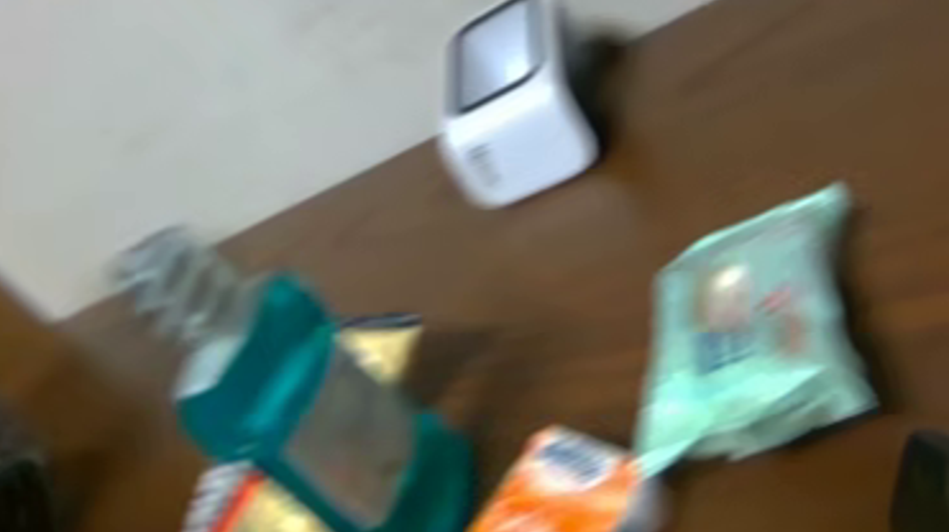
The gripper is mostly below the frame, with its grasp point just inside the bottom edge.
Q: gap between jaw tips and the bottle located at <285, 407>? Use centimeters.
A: around 21.6 cm
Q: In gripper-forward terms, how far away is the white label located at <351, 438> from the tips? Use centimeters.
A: around 18.2 cm
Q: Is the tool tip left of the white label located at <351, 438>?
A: no
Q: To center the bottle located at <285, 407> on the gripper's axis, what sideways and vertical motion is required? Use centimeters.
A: left: 6.2 cm / down: 11.6 cm
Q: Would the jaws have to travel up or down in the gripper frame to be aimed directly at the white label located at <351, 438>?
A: down
